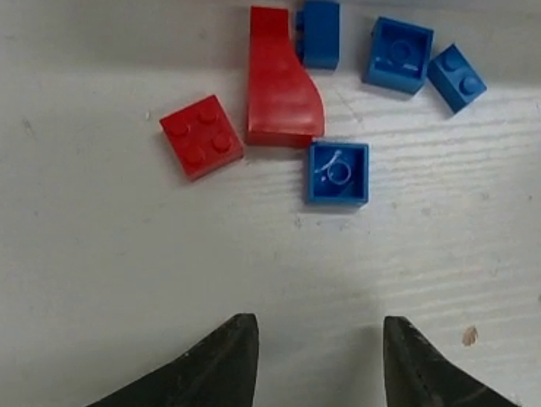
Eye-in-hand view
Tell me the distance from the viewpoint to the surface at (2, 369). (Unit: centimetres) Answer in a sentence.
The range from the camera to the surface at (2, 369) is 15 centimetres.

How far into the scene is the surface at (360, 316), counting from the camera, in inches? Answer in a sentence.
In camera coordinates, the surface at (360, 316) has a depth of 6 inches.

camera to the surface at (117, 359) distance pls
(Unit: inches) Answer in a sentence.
The z-distance from the camera to the surface at (117, 359) is 6 inches.

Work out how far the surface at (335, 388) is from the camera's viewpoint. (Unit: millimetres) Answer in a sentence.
The camera sees the surface at (335, 388) at a depth of 152 millimetres.

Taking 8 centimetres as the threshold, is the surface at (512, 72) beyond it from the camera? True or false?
true

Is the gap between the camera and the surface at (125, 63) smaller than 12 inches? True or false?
true

